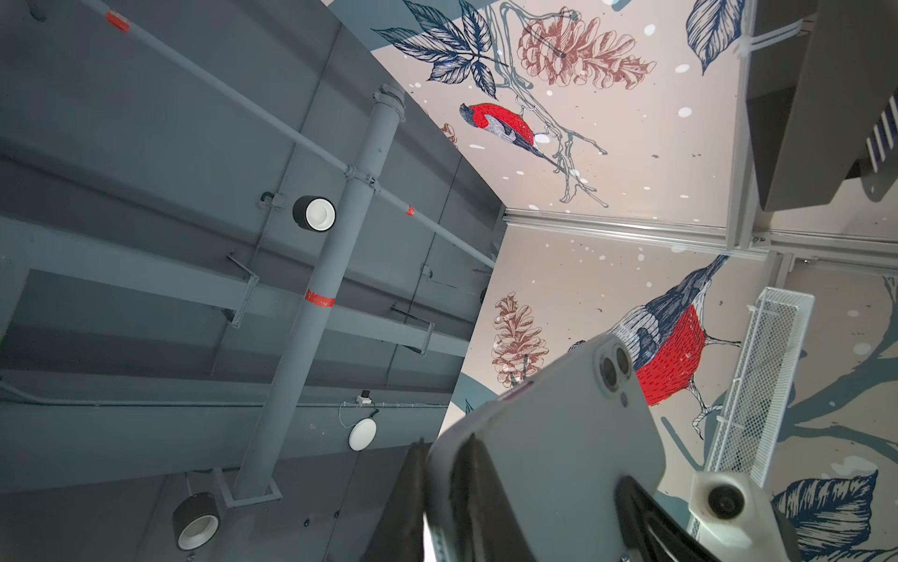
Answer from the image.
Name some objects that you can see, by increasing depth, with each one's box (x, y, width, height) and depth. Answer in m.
- black cylindrical ceiling lamp: [173, 492, 46, 59]; 1.467 m
- black cylindrical ceiling lamp: [292, 195, 44, 37]; 1.594 m
- white round ceiling device: [305, 198, 30, 33]; 1.613 m
- grey ceiling pipe: [233, 85, 171, 414]; 1.731 m
- white round ceiling device: [349, 418, 28, 33]; 2.502 m

